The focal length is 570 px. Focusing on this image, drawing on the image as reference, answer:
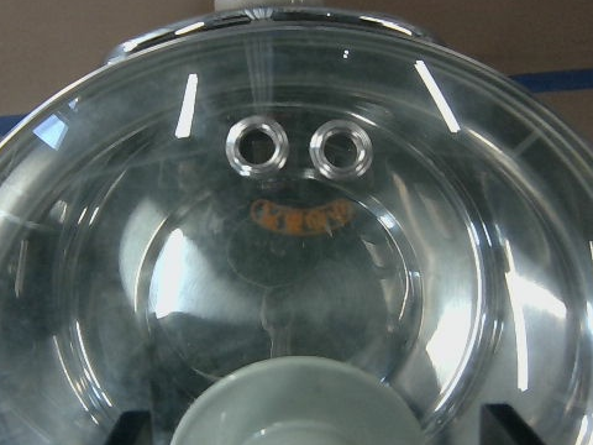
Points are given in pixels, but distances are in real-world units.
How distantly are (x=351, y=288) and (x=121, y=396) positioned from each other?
4.45 inches

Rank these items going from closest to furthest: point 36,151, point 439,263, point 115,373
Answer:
point 36,151 < point 439,263 < point 115,373

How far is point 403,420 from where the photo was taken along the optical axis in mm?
151

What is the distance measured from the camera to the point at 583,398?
19.5 cm

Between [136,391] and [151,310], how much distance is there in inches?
1.45

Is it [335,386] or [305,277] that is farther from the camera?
[305,277]

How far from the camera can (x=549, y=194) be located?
0.580 ft

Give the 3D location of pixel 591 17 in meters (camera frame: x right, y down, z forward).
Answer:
(0.147, -0.102, 0.286)

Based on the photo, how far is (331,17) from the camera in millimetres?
157

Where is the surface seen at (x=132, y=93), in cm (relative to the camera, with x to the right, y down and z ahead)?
(-4.6, -3.6, 15.8)

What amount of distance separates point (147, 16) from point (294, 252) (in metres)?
0.14

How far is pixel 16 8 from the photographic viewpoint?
270 millimetres

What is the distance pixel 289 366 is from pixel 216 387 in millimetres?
18

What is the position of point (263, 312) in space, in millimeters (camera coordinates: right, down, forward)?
(-15, 42, 266)

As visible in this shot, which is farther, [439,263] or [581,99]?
[581,99]

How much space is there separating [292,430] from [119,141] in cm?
9.6

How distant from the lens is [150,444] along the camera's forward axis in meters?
0.14

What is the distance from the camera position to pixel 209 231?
25.2cm

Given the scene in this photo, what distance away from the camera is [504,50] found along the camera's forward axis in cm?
28.8

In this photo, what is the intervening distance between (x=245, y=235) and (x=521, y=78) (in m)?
0.16

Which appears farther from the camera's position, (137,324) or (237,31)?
(137,324)

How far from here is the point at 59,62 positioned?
10.91 inches

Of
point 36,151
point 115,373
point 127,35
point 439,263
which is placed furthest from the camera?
point 127,35
